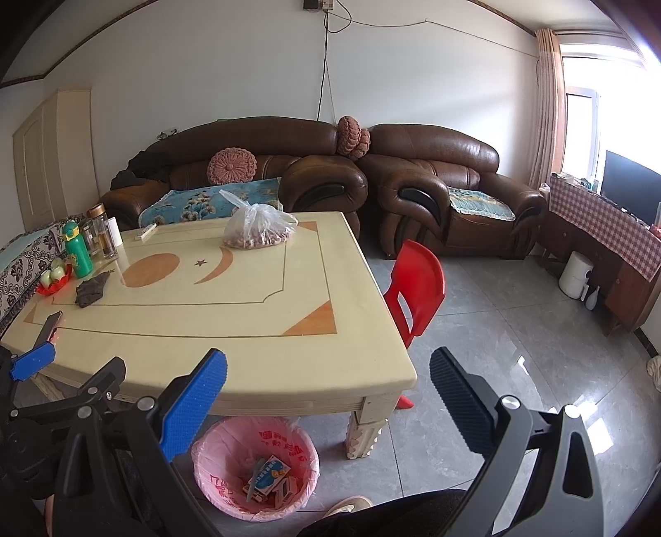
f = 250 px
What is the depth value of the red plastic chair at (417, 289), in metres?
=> 0.668
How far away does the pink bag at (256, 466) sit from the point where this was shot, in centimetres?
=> 51.6
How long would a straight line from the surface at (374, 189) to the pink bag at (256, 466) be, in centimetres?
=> 146.5
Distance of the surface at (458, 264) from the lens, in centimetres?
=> 161.8
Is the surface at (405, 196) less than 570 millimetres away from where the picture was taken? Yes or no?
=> No.
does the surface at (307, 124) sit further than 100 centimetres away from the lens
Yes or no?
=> Yes.
